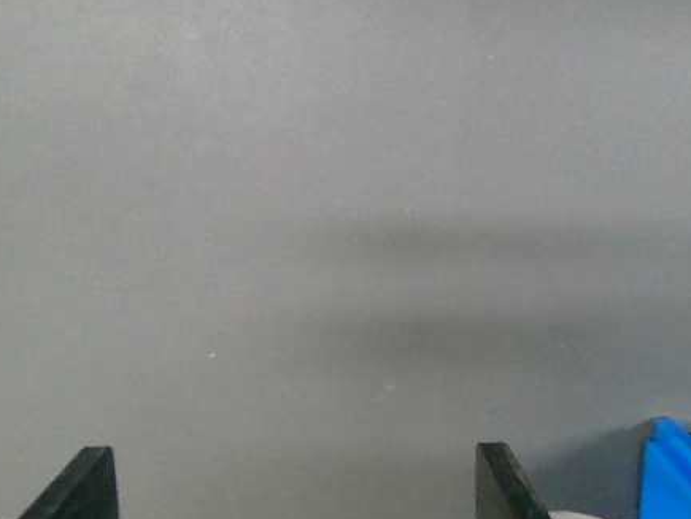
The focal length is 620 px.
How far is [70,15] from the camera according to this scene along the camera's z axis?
1.514 feet

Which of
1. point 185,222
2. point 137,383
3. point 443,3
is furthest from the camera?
point 137,383

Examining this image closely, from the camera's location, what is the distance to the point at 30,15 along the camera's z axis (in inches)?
18.13

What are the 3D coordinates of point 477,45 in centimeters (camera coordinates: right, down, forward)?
(10.2, -16.7, 47.6)

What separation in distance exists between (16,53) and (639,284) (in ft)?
1.779

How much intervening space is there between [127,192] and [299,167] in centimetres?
14.2

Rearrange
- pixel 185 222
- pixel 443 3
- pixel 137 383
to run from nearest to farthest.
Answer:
pixel 443 3, pixel 185 222, pixel 137 383

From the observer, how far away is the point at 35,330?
526 millimetres

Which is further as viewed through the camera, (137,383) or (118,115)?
(137,383)

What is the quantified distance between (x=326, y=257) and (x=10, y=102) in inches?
11.00

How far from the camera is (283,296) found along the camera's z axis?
52.4 centimetres

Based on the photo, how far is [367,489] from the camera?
1.887ft

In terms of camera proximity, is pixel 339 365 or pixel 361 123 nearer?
pixel 361 123

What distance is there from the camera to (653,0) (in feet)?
1.548

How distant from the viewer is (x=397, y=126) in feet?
1.610

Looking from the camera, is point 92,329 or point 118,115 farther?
point 92,329

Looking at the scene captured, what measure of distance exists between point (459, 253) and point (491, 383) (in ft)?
0.409

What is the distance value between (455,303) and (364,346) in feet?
0.284

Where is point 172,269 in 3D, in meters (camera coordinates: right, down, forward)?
(-0.146, 0.008, 0.515)

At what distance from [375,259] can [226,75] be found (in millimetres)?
191

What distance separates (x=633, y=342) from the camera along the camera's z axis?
54.5 centimetres

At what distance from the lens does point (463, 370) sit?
0.547 metres

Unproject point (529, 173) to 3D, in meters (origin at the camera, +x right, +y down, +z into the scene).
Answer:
(0.150, -0.070, 0.504)
